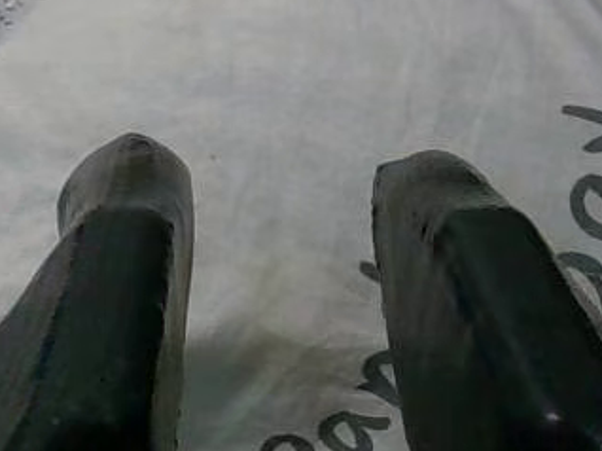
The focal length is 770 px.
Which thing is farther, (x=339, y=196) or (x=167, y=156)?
(x=339, y=196)

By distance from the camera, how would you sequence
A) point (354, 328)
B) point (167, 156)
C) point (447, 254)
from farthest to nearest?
point (354, 328), point (167, 156), point (447, 254)

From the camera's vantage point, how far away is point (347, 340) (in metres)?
0.198

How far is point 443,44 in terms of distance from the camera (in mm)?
214

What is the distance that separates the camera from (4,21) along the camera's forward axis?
39.1 cm

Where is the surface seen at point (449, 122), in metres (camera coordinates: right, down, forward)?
(0.039, -0.027, 0.205)

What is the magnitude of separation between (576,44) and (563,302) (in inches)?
6.52

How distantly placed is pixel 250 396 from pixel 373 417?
0.103ft

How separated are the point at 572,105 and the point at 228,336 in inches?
4.24

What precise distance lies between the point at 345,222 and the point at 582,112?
69 mm

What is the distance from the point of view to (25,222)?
0.207 metres

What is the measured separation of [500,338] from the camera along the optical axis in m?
0.067

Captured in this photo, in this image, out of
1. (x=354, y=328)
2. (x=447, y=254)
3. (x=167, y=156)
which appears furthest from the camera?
(x=354, y=328)

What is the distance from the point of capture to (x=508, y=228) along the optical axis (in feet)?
0.253

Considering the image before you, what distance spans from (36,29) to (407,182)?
18.5 cm

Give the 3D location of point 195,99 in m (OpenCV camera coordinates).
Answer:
(-0.029, -0.035, 0.211)

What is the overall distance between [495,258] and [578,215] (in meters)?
0.136

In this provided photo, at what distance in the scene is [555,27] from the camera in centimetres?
21.8

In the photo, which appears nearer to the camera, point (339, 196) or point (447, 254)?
point (447, 254)

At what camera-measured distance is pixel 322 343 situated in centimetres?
19.8

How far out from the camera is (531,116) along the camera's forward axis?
20.6 centimetres

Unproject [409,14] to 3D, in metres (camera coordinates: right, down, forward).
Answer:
(0.031, -0.060, 0.218)
